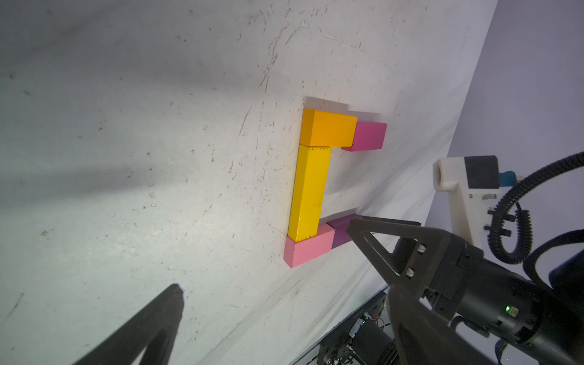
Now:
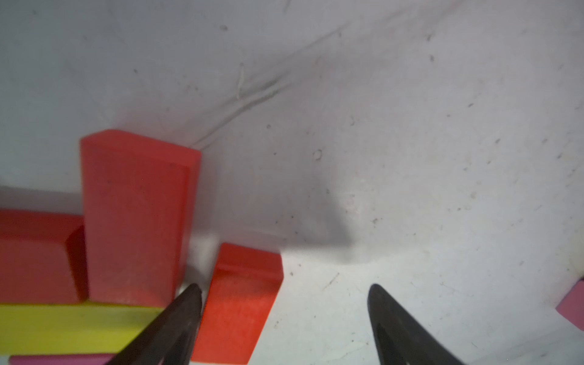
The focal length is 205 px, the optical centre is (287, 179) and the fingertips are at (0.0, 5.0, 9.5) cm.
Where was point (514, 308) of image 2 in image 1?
[251, 268]
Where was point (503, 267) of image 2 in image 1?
[220, 242]
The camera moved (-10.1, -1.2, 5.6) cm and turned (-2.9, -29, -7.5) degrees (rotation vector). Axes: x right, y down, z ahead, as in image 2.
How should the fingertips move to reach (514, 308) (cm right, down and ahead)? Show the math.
Same point in image 1: (251, 268)
Lens distortion: small
Corrected for the turn = (251, 268) rotated by (2.9, 29, 7.5) degrees = (346, 259)
Parallax in x = 346 - 514 = -168 px
Pixels from centre = 346 - 287 = 59 px
Depth = (focal length * move right - pixels from centre * move ahead) / parallax = (205 * (-10.1) - 59 * 5.6) / (-168) = (-2070.5 - 330.4) / (-168) = -2400.9 / (-168) = 14.3 cm
Right of the camera ≈ 15.9 cm
Down from the camera ≈ 8.4 cm
From the fingertips = (right, down, depth) - fingertips = (15.9, 8.4, 14.3) - (0.0, 5.0, 9.5) = (15.9, 3.4, 4.8) cm
Would the fingertips close on that exact spot? no
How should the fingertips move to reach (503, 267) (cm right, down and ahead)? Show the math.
Same point in image 1: (220, 242)
Lens distortion: small
Corrected for the turn = (220, 242) rotated by (2.9, 29, 7.5) degrees = (320, 226)
Parallax in x = 320 - 503 = -183 px
Pixels from centre = 320 - 287 = 33 px
Depth = (focal length * move right - pixels from centre * move ahead) / parallax = (205 * (-10.1) - 33 * 5.6) / (-183) = (-2070.5 - 184.8) / (-183) = -2255.3 / (-183) = 12.3 cm
Right of the camera ≈ 13.0 cm
Down from the camera ≈ 4.9 cm
From the fingertips = (right, down, depth) - fingertips = (13.0, 4.9, 12.3) - (0.0, 5.0, 9.5) = (13.0, -0.1, 2.8) cm
Would the fingertips close on that exact spot? no
